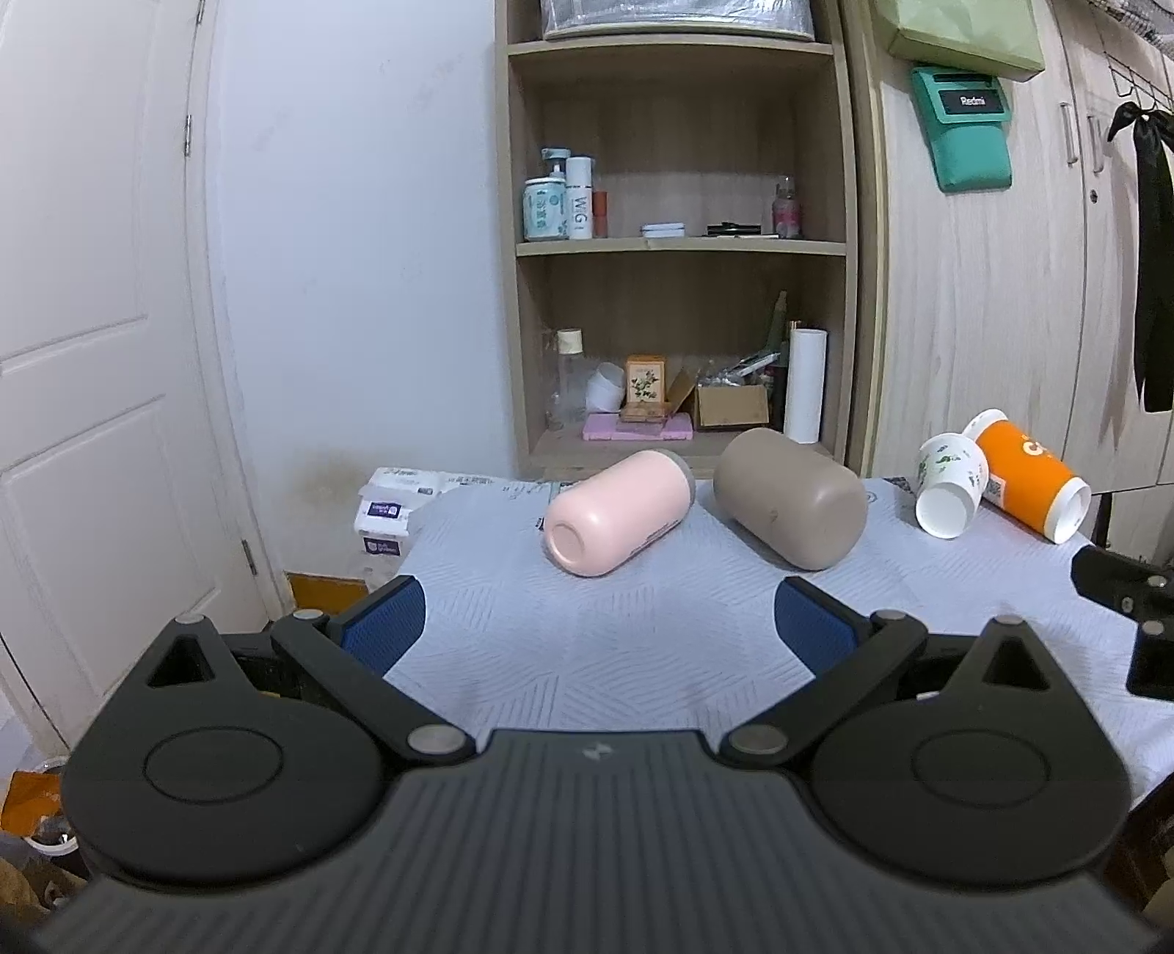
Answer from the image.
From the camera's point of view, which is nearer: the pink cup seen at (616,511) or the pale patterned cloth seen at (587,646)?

pale patterned cloth

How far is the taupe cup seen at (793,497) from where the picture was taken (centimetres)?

34.1

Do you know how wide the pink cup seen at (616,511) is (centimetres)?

6.0

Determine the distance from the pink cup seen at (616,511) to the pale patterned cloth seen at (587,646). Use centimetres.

9.4

